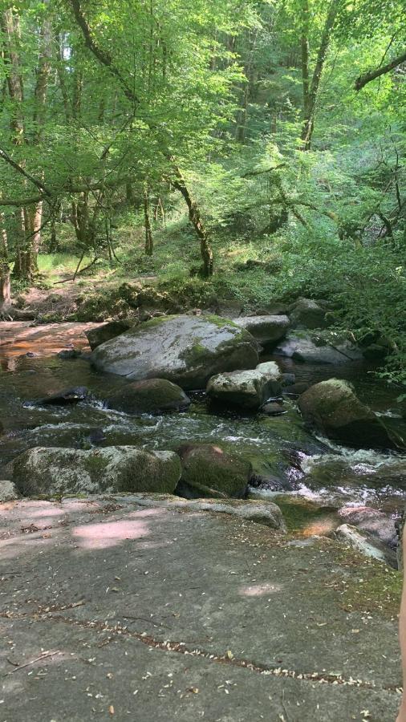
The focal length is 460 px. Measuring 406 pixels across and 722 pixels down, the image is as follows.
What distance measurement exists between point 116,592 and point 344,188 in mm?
15920

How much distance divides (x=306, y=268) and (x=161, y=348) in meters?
3.76

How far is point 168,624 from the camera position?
237 centimetres

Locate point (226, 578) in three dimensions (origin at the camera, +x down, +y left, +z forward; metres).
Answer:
(1.32, -0.14, 2.84)

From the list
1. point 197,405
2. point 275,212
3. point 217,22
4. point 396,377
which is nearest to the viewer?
point 396,377

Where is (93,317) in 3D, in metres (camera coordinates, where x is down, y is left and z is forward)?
(-1.48, 3.71, 15.73)

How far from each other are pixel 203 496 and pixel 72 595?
2828 mm

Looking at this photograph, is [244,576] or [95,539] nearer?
[244,576]

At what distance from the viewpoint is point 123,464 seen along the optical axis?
5312 mm

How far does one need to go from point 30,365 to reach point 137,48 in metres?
7.06

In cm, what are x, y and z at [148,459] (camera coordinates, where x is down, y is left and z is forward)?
(115, 63, 544)

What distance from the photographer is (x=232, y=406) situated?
28.9 feet

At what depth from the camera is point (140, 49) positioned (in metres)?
9.12

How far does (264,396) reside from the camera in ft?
29.3

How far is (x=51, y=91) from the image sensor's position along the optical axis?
50.3 ft

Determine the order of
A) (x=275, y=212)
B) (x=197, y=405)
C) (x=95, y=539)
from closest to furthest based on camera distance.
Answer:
(x=95, y=539), (x=197, y=405), (x=275, y=212)

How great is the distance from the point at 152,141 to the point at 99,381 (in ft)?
16.3

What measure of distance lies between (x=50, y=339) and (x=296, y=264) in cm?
728

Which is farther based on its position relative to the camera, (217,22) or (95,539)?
(217,22)

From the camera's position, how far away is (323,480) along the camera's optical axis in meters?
6.22

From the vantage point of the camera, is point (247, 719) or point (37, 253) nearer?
point (247, 719)

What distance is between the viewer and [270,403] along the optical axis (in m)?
8.95

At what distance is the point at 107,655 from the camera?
2.11m
